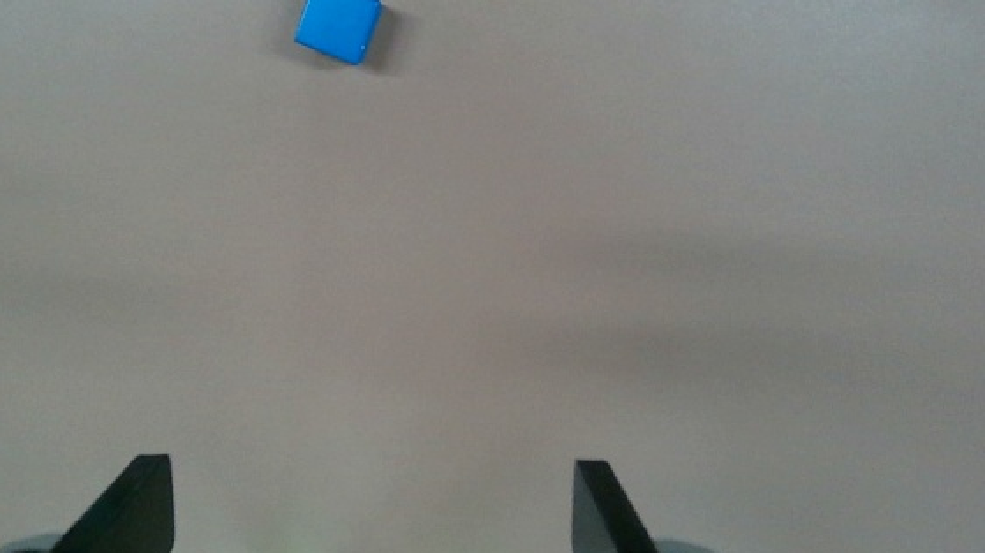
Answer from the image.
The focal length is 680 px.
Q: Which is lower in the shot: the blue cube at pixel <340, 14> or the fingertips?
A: In the shot, the fingertips appear lower than the blue cube at pixel <340, 14>.
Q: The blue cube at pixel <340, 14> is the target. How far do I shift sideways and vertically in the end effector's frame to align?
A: Move the gripper 4.7 cm to the left and 17.4 cm up.
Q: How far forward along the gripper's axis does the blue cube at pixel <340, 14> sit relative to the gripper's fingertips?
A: About 35.0 cm, forward only.
